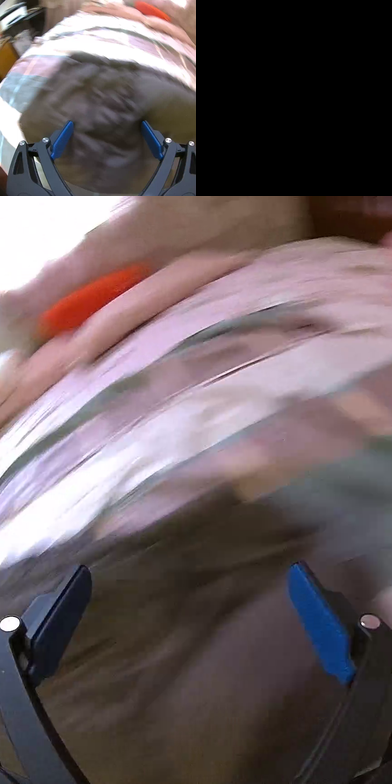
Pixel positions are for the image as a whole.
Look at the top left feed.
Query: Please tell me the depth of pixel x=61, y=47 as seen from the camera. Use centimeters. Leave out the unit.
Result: 39
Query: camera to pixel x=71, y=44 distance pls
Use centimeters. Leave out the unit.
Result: 40
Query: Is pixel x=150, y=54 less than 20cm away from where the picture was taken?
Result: No
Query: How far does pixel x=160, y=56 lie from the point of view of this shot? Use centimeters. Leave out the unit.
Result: 38
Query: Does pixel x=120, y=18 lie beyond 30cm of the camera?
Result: Yes
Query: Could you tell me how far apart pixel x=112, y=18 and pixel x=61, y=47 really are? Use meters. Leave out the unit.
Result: 0.61
